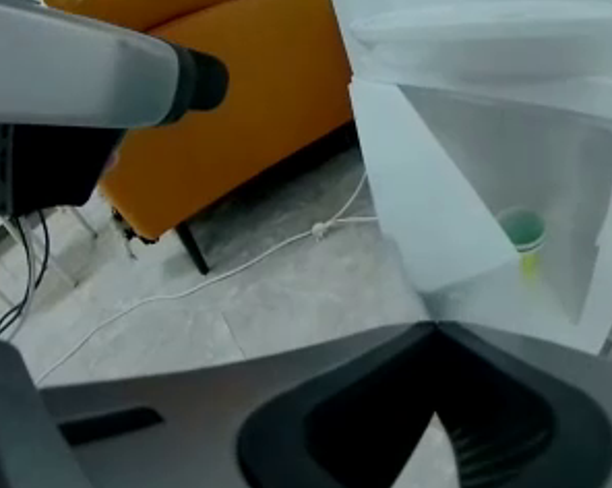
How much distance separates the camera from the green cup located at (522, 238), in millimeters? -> 334
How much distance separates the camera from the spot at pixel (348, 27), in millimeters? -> 257
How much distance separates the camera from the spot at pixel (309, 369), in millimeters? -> 85
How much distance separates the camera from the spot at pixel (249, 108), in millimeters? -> 714
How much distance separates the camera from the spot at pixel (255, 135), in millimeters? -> 751
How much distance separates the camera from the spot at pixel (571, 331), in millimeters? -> 302
